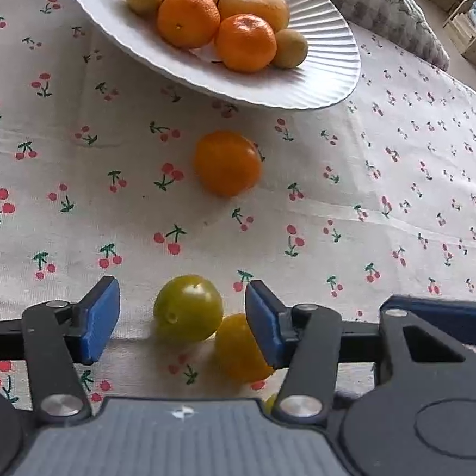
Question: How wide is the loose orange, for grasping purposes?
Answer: 35mm

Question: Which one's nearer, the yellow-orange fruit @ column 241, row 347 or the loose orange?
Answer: the yellow-orange fruit

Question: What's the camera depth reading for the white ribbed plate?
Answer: 260mm

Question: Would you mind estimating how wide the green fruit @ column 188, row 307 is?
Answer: 29mm

